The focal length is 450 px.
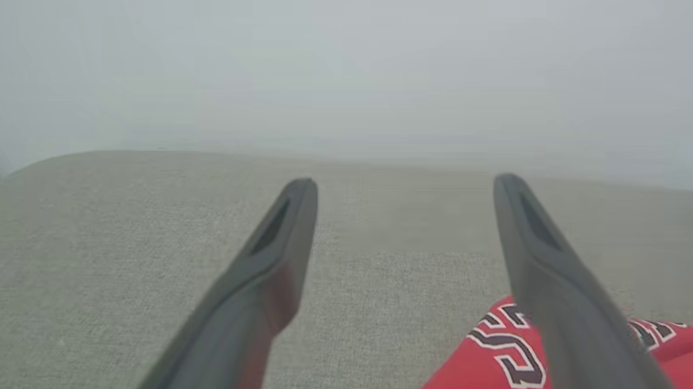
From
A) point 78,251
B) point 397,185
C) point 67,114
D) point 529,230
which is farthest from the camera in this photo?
point 67,114

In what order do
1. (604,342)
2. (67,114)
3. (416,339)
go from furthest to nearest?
(67,114) → (416,339) → (604,342)

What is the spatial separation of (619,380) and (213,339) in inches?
2.24

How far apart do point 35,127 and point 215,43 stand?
0.330 m

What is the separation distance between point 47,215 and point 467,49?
19.48 inches

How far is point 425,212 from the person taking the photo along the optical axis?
0.417m

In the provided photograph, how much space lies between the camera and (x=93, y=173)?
498 mm

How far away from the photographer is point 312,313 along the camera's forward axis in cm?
32.0

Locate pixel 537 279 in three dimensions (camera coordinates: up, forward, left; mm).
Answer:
(-15, 75, -33)

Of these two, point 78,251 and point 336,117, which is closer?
point 78,251

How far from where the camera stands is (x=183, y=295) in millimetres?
338

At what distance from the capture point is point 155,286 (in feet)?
1.137

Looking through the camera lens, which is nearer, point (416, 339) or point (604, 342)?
point (604, 342)

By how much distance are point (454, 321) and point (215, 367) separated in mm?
264

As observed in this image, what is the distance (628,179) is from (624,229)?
33.1 centimetres

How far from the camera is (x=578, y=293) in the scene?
0.222 ft

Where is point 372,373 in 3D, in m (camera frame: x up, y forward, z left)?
(-0.107, 0.279, -0.016)

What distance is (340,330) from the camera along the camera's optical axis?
306 millimetres

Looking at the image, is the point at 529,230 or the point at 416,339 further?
the point at 416,339

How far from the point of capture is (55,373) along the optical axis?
0.292m

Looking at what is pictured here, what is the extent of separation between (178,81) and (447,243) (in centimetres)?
48.2

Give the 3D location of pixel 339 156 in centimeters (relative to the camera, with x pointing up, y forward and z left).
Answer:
(6.0, 69.9, 1.0)

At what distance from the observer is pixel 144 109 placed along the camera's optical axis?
70.4cm
